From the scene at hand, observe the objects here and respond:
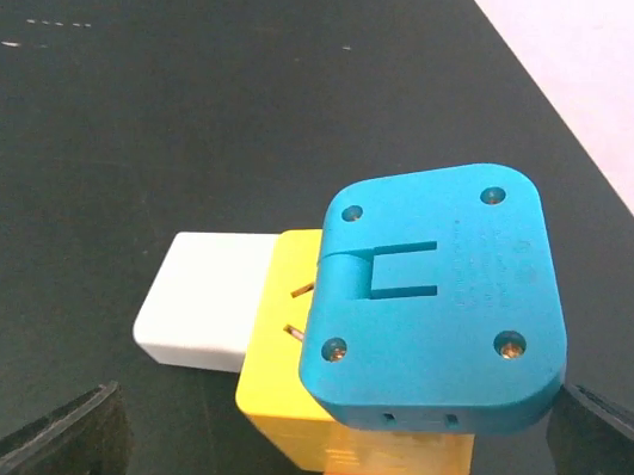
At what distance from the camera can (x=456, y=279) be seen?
10.3 cm

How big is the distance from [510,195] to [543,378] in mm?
46

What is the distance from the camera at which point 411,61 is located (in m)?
0.365

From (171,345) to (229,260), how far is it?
0.120 feet

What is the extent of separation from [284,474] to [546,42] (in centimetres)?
44.9

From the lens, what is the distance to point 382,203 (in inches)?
4.91

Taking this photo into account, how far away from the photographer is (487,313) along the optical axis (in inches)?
3.76

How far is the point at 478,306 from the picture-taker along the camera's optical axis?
0.097 meters

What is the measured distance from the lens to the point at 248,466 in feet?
0.576

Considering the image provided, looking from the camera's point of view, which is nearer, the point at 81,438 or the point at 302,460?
the point at 81,438

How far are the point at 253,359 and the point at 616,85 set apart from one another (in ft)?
1.381

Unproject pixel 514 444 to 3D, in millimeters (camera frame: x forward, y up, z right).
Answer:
(222, -101, 96)

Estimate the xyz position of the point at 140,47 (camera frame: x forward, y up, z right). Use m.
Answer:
(0.267, 0.108, -0.100)

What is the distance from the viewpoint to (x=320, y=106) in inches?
11.72

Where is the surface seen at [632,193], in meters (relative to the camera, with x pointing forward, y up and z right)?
(0.401, 0.038, 0.276)

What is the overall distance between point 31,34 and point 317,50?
17.1cm

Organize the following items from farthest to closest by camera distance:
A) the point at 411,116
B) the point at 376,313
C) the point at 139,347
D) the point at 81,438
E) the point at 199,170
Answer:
the point at 411,116 > the point at 199,170 > the point at 139,347 > the point at 376,313 > the point at 81,438

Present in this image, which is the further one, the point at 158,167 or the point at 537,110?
the point at 537,110

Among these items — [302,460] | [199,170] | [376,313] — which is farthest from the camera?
[199,170]

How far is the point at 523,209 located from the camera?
0.108 meters

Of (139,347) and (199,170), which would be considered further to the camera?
(199,170)

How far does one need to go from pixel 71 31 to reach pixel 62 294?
15.5 cm

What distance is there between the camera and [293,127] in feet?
0.915
